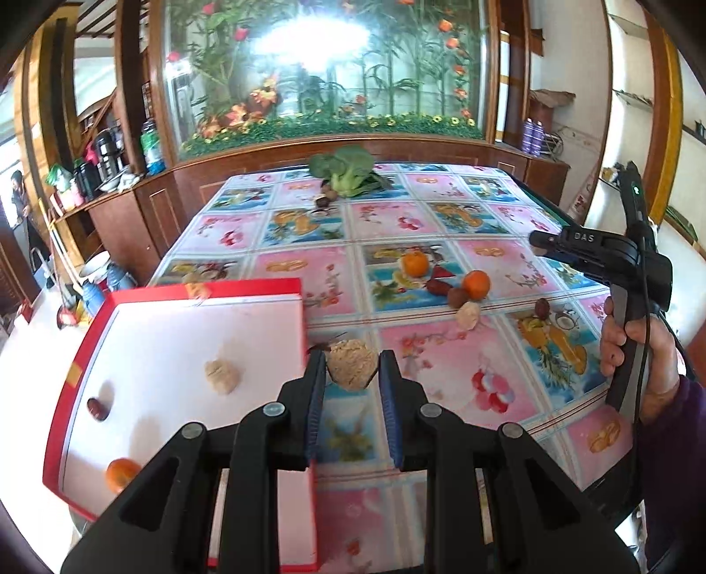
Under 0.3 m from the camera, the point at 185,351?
yes
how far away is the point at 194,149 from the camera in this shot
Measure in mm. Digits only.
1094
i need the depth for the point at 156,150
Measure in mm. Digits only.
977
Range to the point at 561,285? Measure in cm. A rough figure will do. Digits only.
29
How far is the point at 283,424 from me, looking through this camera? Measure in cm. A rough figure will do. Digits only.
7
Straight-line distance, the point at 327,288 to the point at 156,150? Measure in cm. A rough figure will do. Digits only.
137
